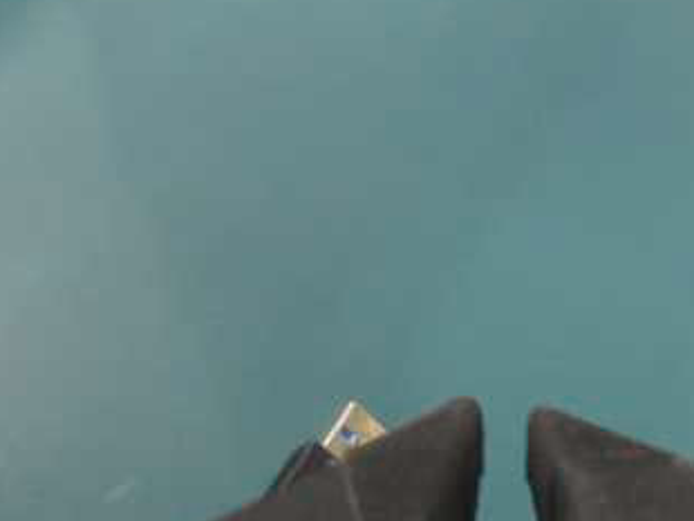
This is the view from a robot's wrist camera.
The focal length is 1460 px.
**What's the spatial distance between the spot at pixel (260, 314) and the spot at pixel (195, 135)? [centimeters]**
4.4 centimeters

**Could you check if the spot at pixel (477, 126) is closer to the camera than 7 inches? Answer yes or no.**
No

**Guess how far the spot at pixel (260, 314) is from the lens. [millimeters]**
272 millimeters

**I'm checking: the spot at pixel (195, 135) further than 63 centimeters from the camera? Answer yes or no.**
No

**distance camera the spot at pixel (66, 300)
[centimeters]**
26.9 centimeters

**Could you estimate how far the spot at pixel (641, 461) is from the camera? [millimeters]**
123 millimeters

